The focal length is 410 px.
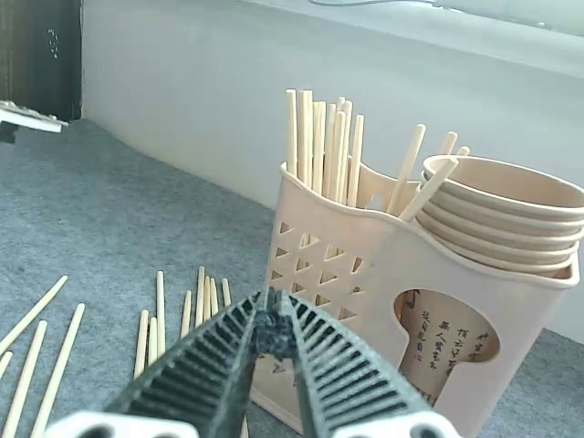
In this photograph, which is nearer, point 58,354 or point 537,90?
point 58,354

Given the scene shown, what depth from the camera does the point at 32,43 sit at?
0.598 metres

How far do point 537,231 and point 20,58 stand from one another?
2.309 ft

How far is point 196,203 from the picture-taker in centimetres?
52.2

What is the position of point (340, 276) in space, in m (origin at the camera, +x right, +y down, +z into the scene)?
(0.020, 0.030, 0.212)

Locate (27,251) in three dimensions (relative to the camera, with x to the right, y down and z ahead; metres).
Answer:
(-0.239, 0.028, 0.360)

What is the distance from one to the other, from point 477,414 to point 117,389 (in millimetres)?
209

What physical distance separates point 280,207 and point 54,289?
0.218 metres

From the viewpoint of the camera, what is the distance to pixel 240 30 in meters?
0.516

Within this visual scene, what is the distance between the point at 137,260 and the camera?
1.256 feet

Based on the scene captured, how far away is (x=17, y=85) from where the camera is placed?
1.994 feet

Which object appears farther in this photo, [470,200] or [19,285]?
[19,285]

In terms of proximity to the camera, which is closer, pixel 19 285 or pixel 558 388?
pixel 19 285

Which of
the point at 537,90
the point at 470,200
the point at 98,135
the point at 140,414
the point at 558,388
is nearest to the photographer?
the point at 140,414

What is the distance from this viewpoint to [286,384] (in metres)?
0.255

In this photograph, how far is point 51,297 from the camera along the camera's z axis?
0.317m

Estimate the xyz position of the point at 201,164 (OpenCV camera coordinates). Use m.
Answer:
(-0.146, -0.080, 0.601)

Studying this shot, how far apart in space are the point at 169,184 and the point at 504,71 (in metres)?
0.415

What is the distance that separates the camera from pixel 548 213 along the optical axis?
0.523 feet

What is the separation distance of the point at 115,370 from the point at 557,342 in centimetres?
40.7

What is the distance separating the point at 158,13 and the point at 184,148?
0.185 m

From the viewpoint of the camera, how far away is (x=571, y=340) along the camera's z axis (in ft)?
1.392

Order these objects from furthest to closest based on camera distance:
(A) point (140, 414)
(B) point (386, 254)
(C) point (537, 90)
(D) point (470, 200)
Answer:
(C) point (537, 90) > (B) point (386, 254) > (D) point (470, 200) > (A) point (140, 414)
